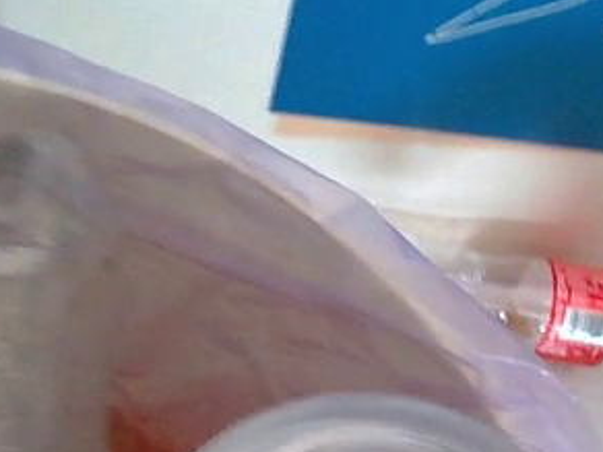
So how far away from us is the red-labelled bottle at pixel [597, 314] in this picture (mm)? 456mm
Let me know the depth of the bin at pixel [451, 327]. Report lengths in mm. 156mm
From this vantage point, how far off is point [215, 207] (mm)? 171mm
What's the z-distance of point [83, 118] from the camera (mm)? 171mm
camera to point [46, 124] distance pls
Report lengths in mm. 173mm
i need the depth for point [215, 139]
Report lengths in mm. 170mm
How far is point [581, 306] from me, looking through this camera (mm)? 456mm
